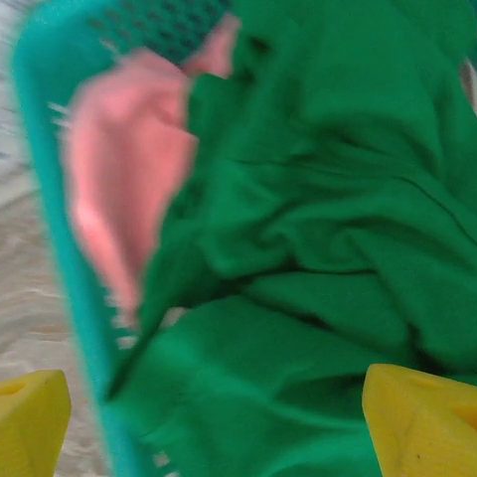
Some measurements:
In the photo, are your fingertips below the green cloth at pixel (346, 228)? yes
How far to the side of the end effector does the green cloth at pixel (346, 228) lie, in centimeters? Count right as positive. 4.6
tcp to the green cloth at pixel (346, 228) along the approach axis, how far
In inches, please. 2.2
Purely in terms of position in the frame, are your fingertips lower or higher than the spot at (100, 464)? higher
